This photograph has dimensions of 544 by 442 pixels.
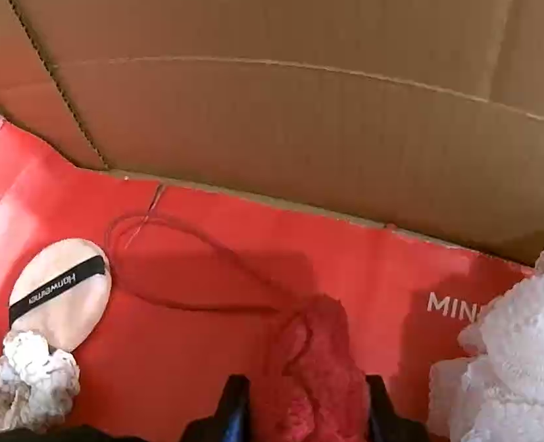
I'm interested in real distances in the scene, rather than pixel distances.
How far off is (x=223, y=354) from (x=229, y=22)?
104 mm

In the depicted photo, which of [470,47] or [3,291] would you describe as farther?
[3,291]

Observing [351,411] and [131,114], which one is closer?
[351,411]

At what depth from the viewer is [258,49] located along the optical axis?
0.348ft

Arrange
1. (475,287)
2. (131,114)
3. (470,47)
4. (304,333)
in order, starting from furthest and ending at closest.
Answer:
(131,114) > (475,287) > (304,333) > (470,47)

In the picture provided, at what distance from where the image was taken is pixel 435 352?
0.395 feet

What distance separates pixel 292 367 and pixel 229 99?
0.084 m

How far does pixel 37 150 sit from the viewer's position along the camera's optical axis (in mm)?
185

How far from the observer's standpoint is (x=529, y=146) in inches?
3.63

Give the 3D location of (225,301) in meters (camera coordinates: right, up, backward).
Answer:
(-0.017, -0.028, -0.142)

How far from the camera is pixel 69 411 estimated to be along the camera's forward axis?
120mm

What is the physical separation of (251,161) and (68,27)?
0.087 meters

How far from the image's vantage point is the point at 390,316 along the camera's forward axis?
0.130 metres

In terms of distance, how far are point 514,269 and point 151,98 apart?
147 mm

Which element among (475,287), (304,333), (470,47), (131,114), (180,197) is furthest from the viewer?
(180,197)

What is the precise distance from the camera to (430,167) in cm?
11.7

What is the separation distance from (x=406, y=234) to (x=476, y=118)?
60 millimetres

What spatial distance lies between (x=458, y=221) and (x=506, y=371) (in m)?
0.068

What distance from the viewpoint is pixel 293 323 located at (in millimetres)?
106

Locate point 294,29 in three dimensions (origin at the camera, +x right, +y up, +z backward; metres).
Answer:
(0.005, 0.050, -0.097)

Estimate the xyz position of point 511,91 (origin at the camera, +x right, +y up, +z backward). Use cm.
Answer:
(5.7, 3.4, -8.3)

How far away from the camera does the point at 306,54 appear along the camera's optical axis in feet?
0.335

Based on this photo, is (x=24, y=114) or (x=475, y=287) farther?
(x=24, y=114)
